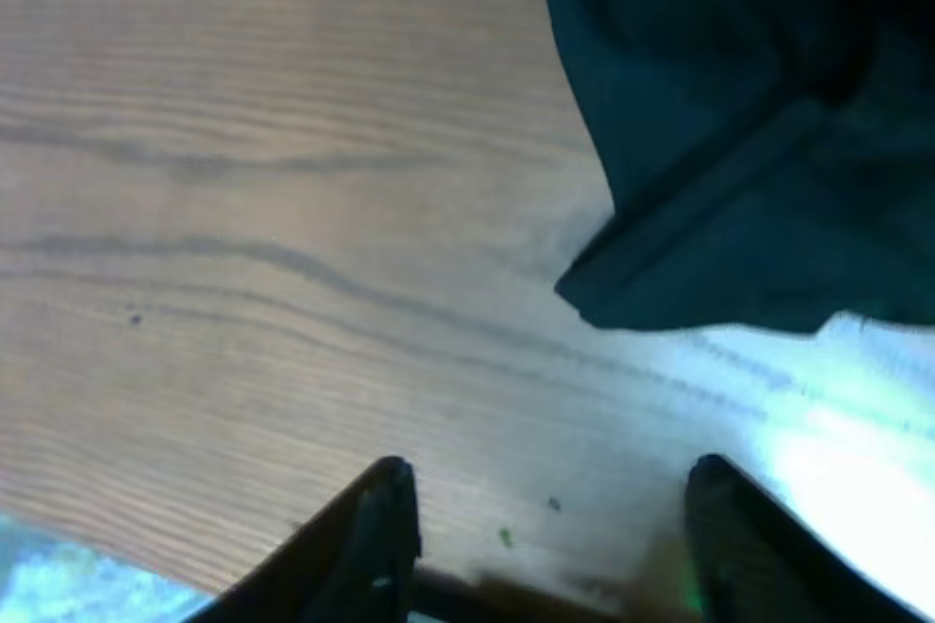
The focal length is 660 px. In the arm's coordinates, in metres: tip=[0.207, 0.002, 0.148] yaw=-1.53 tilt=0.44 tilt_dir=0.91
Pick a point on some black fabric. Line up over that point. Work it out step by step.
Black fabric: at (883, 72)
Going straight down, the gripper lands at: (694, 279)
Error right in the image ≈ 0.056 m
Error up in the image ≈ 0.072 m
Image right, in the arm's axes = (cos(yaw), sin(yaw)) = (cos(-1.53), sin(-1.53)) = (0.041, -0.999)
Image up, in the arm's axes = (-sin(yaw), cos(yaw)) = (0.999, 0.041)
Move = error right * image right + error up * image up = 0.056 * (0.041, -0.999) + 0.072 * (0.999, 0.041) = (0.074, -0.053) m
New position = tip + move = (0.207, 0.002) + (0.074, -0.053) = (0.281, -0.051) m
Length of the move = sqrt(0.074^2 + (-0.053)^2) = 0.091 m
Lined up before moving (within 0.02 m)? 0.091 >= 0.02, so no
